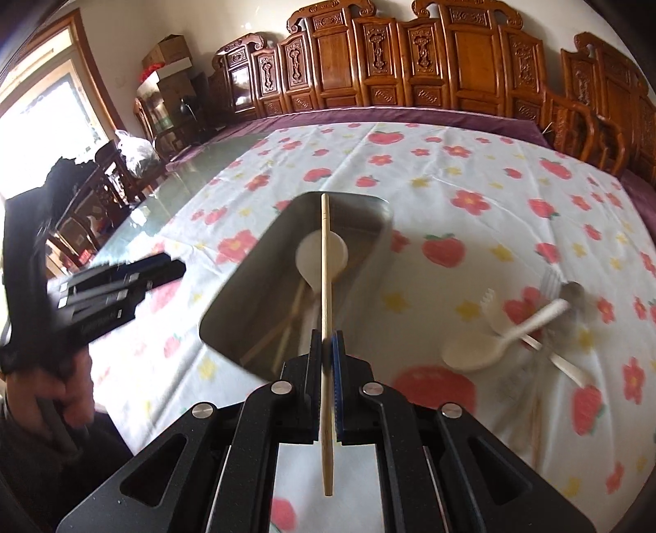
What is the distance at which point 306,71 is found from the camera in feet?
3.440

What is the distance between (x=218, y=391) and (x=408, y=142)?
1.724ft

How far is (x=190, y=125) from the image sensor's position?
137.6 cm

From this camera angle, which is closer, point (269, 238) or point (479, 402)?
point (479, 402)

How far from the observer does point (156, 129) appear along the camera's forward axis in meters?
1.305

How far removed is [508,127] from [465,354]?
100.2 cm

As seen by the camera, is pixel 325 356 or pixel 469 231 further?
pixel 469 231

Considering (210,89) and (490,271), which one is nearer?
(490,271)

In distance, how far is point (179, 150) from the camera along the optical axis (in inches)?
53.84

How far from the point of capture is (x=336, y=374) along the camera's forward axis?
0.294 ft

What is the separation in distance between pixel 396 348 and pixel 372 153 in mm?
377

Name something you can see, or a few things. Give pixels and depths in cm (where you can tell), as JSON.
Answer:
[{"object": "tray", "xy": [230, 295], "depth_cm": 23.4}, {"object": "wooden chopstick", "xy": [325, 263]}]

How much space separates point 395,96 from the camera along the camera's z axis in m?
0.956

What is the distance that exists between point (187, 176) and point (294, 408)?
0.796m

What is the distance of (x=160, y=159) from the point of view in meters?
1.345

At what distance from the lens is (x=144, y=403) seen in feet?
0.711

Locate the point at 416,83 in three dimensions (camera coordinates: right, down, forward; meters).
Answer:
(0.415, -0.894, 0.862)

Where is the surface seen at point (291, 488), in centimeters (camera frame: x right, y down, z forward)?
(-2.8, 16.8, 14.8)
